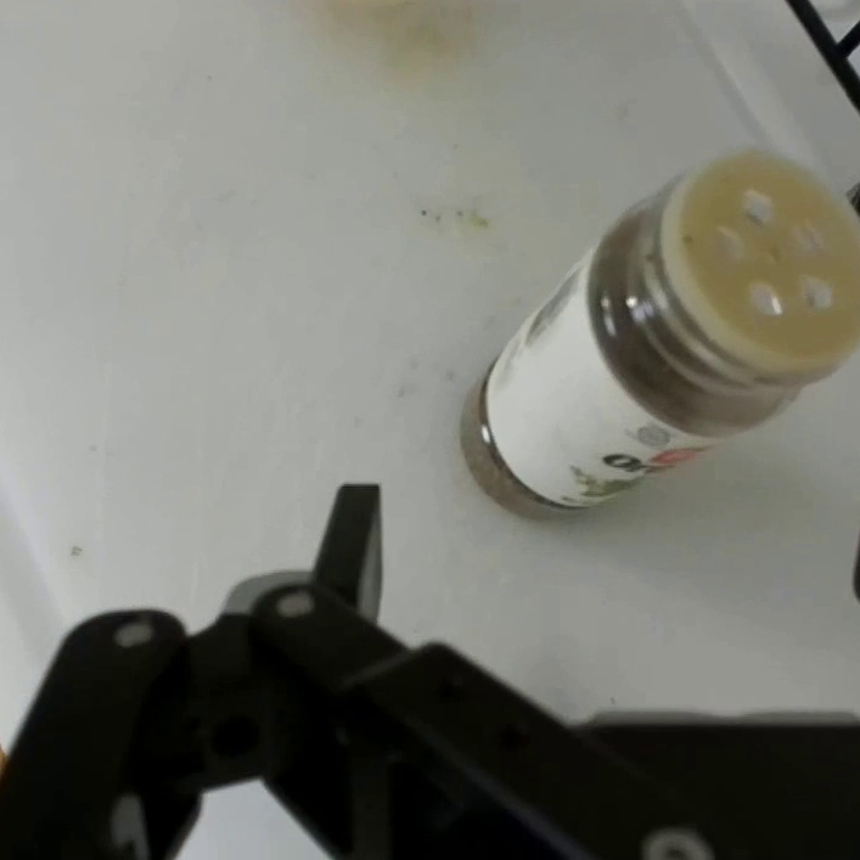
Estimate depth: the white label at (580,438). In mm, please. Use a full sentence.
The camera sees the white label at (580,438) at a depth of 179 millimeters.
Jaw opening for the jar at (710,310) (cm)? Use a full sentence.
To fit around the jar at (710,310), the fingers should spread 4.2 centimeters.
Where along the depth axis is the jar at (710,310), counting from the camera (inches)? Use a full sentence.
The range from the camera to the jar at (710,310) is 5.4 inches.
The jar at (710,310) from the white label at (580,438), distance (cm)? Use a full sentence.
The estimated distance from the white label at (580,438) to the jar at (710,310) is 4.8 centimeters.
